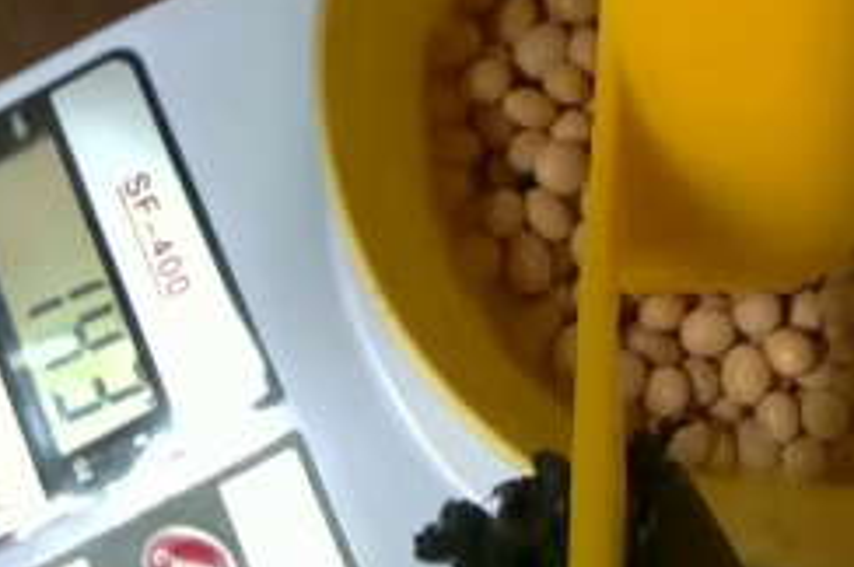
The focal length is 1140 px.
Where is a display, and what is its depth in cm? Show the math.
Location: (75, 358)
Endpoints: (10, 314), (107, 274)
Apparent span = √((107 − 10)² + (314 − 274)²) = 105 px
Physical span ≈ 1.7 cm
Depth = focal length × physical span ÷ apparent span = 1140 × 1.7 ÷ 105 = 18.5 cm
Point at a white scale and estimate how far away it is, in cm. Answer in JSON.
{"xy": [183, 442], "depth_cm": 17.8}
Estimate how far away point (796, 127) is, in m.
0.11
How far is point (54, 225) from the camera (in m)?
0.19
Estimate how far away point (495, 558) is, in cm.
8.2
